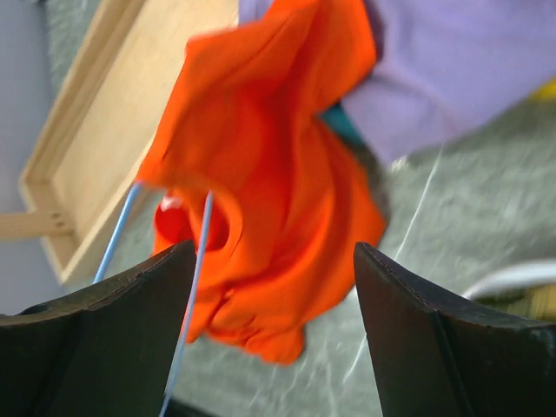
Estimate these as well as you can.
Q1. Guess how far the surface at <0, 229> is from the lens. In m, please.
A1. Roughly 0.551 m

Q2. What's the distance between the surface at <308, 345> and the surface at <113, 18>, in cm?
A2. Roughly 52.7 cm

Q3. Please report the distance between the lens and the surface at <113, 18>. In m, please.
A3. Roughly 0.494 m

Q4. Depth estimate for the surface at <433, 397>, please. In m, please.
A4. Roughly 0.071 m

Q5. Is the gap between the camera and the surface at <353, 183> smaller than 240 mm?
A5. No

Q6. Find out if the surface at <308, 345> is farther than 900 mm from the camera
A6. No

